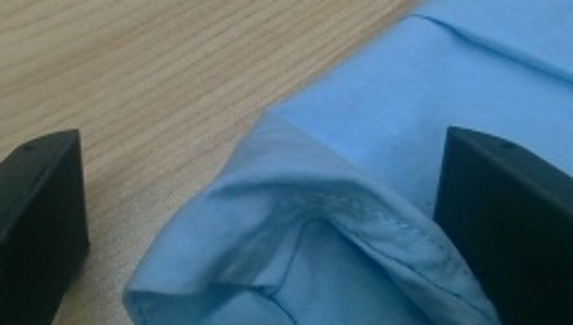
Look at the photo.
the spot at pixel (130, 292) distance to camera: 0.080 meters.
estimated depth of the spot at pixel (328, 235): 0.089 meters.
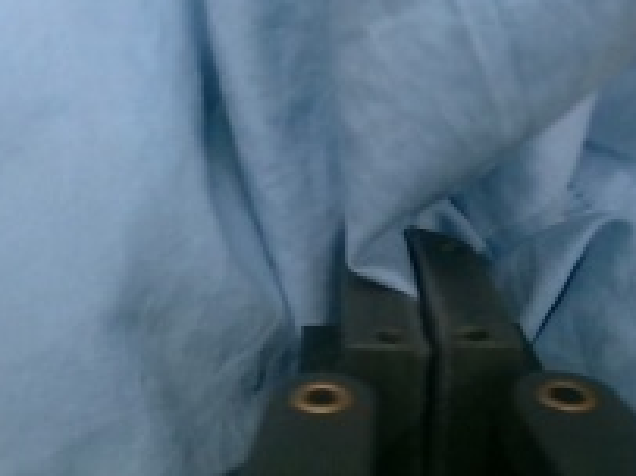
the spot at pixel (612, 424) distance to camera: 0.065 meters.
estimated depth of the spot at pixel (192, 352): 0.099 meters.
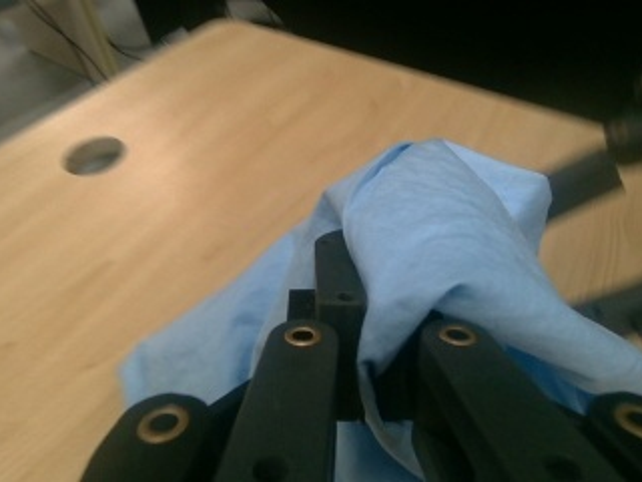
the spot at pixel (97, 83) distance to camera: 1.445 meters.
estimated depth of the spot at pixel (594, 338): 0.086 meters.
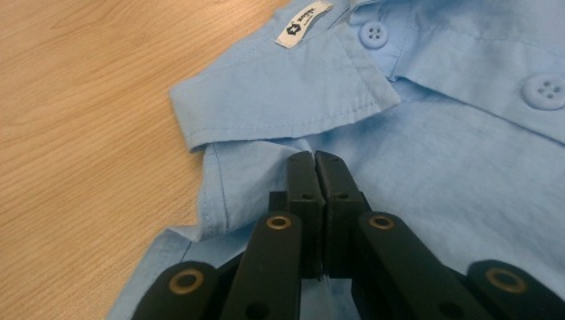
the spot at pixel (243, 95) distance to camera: 0.120 meters.
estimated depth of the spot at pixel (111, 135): 0.129 meters.
